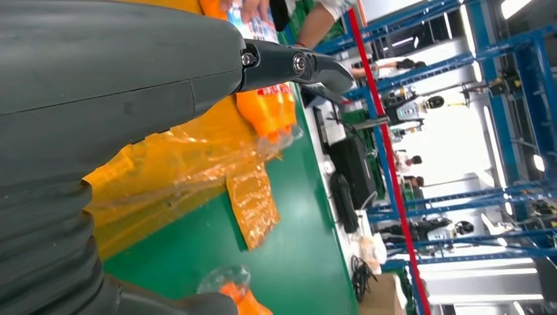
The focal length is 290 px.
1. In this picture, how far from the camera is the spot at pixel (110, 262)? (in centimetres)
The camera is 24.5 cm from the spot at pixel (110, 262).
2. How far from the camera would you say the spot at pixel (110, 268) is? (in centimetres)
I'd estimate 24.4 cm.
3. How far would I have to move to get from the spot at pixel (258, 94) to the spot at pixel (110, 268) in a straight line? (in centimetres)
Around 30.8 cm.
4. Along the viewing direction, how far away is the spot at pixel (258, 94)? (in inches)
17.7 in.
